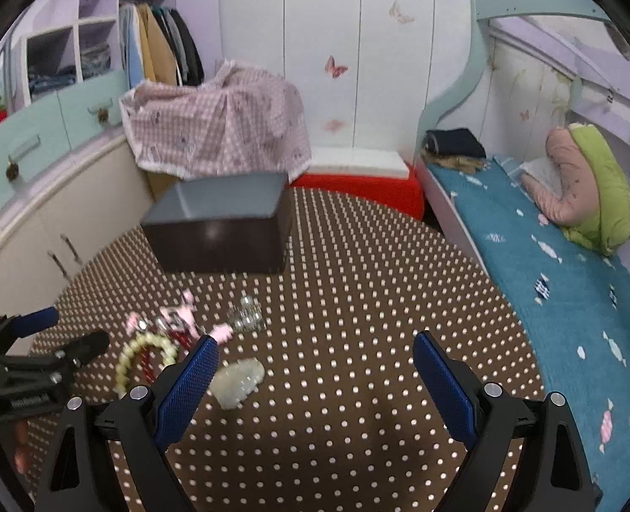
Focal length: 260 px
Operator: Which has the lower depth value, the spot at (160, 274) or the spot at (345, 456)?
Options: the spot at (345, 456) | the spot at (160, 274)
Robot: the spot at (345, 456)
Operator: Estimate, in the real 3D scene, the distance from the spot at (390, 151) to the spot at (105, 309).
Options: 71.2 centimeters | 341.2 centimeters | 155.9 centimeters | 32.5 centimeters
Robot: 155.9 centimeters
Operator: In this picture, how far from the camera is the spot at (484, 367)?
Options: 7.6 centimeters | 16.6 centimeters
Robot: 16.6 centimeters
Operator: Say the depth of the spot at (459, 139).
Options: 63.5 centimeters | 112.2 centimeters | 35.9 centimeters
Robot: 112.2 centimeters
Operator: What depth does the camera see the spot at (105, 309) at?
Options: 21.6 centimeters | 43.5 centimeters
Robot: 21.6 centimeters
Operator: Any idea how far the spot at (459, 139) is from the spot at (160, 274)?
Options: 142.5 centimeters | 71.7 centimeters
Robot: 142.5 centimeters
